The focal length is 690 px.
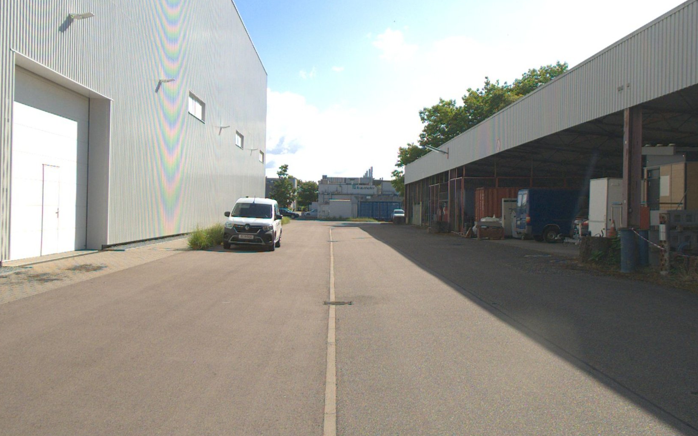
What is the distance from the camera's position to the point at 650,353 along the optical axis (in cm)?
727

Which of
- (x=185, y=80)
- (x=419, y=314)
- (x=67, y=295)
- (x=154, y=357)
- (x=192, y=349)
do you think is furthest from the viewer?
(x=185, y=80)

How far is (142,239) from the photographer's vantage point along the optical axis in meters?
24.6

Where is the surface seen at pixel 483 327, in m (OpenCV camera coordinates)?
(1.75, 1.35, 8.98)

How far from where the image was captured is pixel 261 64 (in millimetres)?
63950

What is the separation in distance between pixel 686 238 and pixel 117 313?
13.0 m

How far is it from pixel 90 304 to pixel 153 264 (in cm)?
687

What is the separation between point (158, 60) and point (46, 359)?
2149cm

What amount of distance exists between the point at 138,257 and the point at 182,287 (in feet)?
22.1

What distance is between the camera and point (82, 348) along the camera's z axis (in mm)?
7231

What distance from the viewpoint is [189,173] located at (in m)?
32.6

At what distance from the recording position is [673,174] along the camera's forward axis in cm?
1938

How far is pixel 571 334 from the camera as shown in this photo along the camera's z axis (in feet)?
27.4

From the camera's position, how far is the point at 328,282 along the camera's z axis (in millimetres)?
15233

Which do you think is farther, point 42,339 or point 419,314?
point 419,314

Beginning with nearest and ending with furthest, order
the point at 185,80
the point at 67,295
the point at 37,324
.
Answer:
the point at 37,324 → the point at 67,295 → the point at 185,80

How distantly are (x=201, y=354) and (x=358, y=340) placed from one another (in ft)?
6.54

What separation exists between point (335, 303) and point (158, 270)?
225 inches

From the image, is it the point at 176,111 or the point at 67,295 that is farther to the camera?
the point at 176,111

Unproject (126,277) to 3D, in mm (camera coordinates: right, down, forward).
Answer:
(-4565, 1156, 14082)

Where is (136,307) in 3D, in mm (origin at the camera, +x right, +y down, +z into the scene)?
(-3143, 1265, 10187)

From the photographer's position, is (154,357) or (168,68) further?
(168,68)

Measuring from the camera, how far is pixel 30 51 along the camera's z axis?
49.9ft
